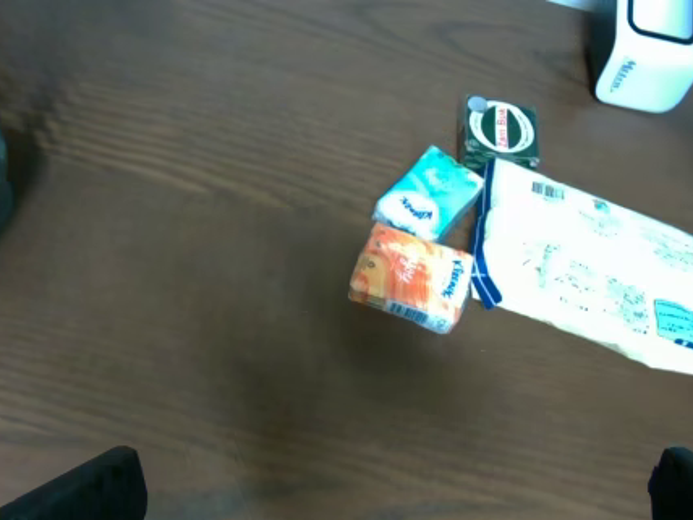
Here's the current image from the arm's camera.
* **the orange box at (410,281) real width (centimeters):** 5.3
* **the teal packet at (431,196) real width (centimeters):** 4.9
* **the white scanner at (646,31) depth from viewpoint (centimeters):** 46.5
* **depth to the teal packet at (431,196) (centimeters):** 37.3
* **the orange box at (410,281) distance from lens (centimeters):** 34.4
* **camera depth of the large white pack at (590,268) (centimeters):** 36.1
